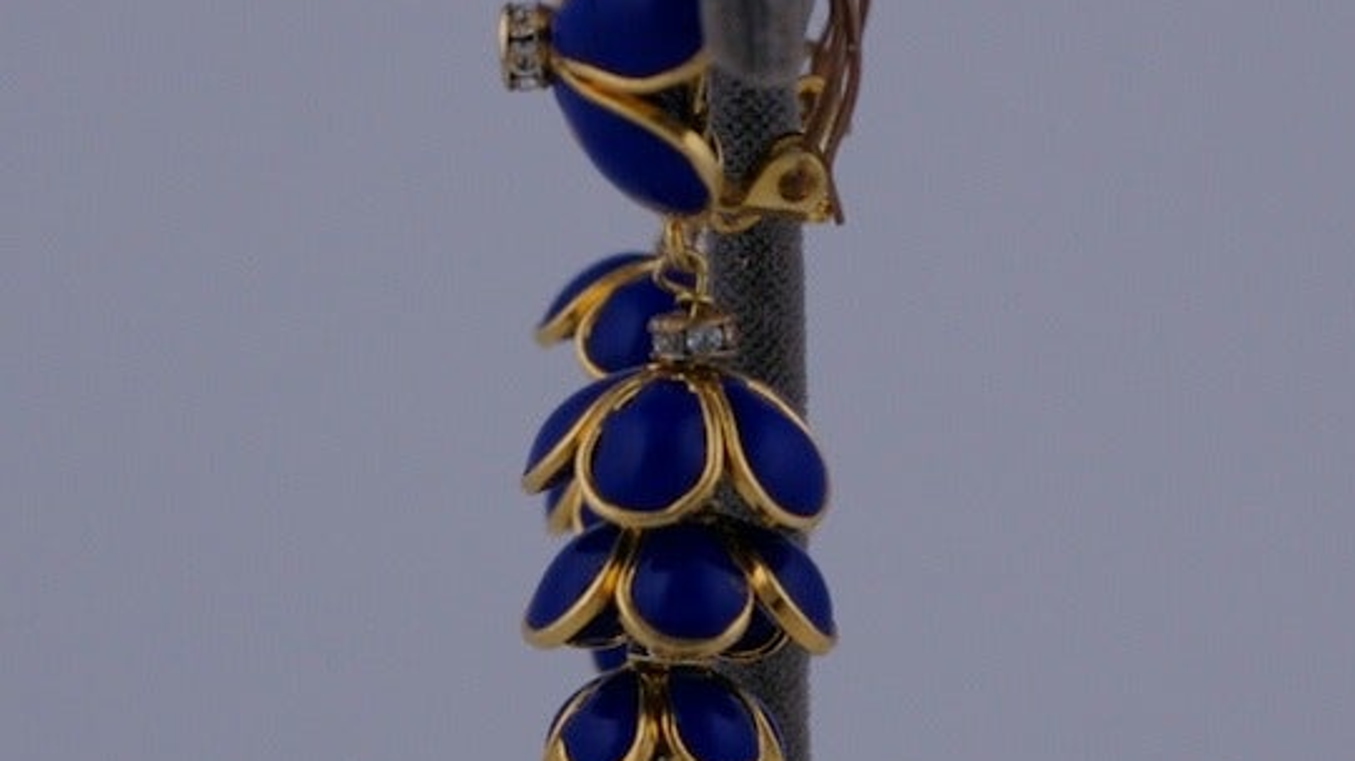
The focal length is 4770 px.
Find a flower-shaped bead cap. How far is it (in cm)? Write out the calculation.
Pixel: (682, 592)
Edge pixels: (537, 592), (827, 592)
Size in pixels = 827 - 537 = 290 px
Physical size ~ 1.7 cm
Distance from the camera = focal length * physical size / size in pixels = 4770 * 1.7 / 290 = 28.0 cm
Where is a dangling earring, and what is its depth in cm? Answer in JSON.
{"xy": [664, 609], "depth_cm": 28.0}
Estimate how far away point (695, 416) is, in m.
0.28
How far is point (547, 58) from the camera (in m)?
0.28
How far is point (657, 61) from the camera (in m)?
0.27
